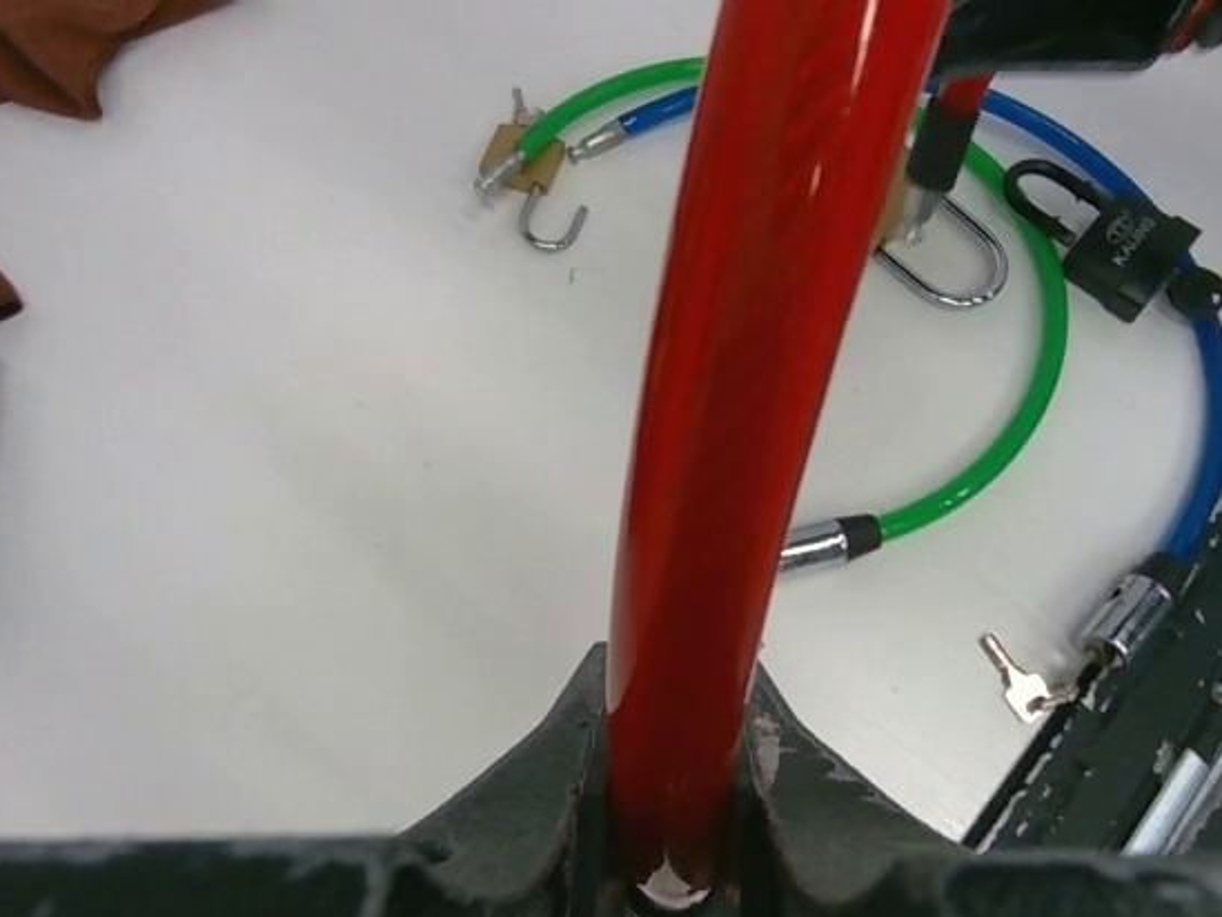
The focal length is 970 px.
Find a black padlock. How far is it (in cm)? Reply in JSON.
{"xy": [1127, 254], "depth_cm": 48.7}
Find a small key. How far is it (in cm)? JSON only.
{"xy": [1029, 691], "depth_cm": 42.1}
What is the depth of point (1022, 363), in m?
0.487
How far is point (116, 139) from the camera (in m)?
0.488
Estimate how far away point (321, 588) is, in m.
0.411
